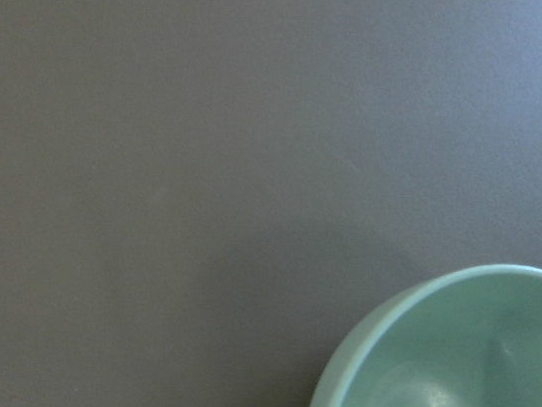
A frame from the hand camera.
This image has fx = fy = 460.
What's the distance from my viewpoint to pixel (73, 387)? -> 16.4 centimetres
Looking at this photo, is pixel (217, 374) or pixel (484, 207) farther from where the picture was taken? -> pixel (484, 207)
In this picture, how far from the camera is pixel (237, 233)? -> 18.4 centimetres
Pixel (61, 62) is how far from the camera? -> 17.8 centimetres
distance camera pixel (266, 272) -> 18.5 centimetres
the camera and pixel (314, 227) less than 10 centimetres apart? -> no
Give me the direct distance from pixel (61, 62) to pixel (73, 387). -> 12.0 centimetres
